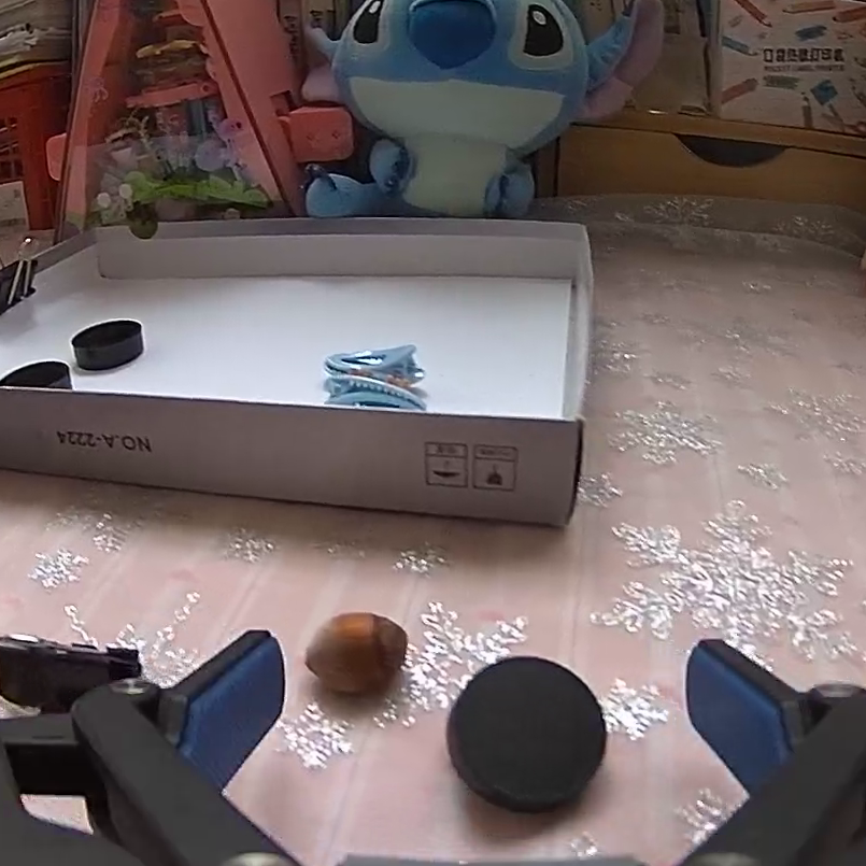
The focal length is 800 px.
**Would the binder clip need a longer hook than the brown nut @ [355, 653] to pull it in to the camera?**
yes

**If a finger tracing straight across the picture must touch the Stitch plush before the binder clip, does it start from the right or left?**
right

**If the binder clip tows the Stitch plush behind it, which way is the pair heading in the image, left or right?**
left

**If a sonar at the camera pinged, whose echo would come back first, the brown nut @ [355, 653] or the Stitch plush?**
the brown nut

